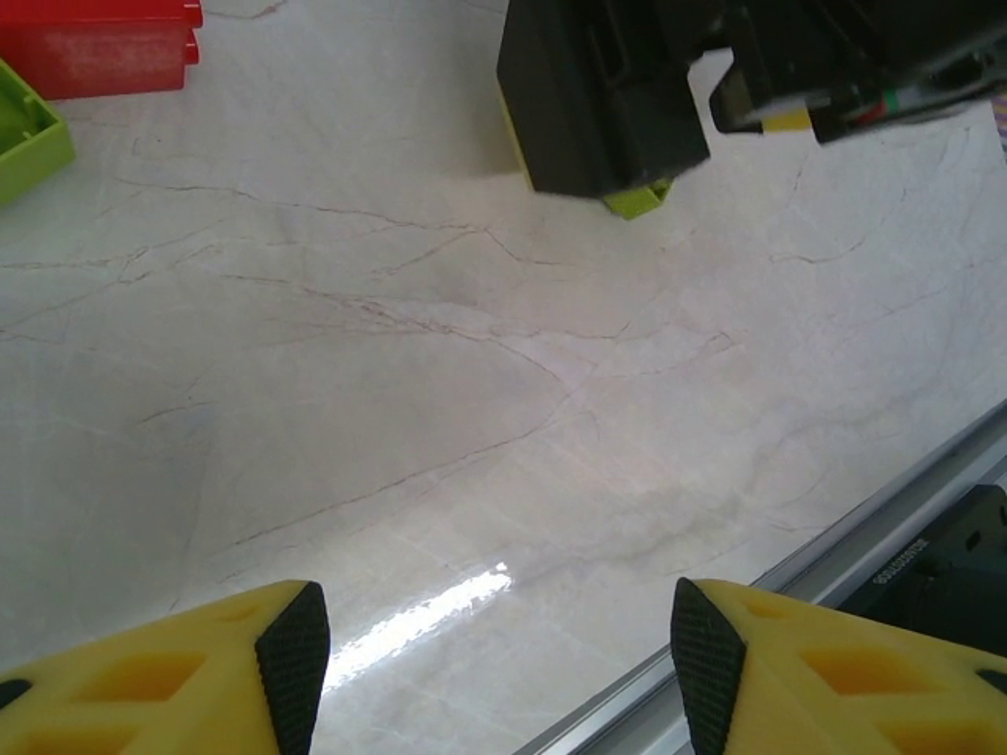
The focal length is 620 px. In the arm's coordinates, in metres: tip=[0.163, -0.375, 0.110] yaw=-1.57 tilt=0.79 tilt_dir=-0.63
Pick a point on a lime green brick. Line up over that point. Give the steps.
Lime green brick: at (36, 148)
Where the gripper would land: (329, 551)
Gap right in the image ≈ -0.073 m
Gap up in the image ≈ 0.090 m
Image right, in the arm's axes = (cos(yaw), sin(yaw)) = (cos(-1.57), sin(-1.57)) = (0.001, -1.000)
Image up, in the arm's axes = (-sin(yaw), cos(yaw)) = (1.000, 0.001)
Move = gap right · image right + gap up · image up = -0.073 · (0.001, -1.000) + 0.090 · (1.000, 0.001) = (0.090, 0.073) m
Goal = tip + move = (0.163, -0.375) + (0.090, 0.073) = (0.253, -0.302) m
Distance to move = √(0.090² + 0.073²) = 0.116 m
Already lined up (within 0.02 m)? 0.116 ≥ 0.02, so no
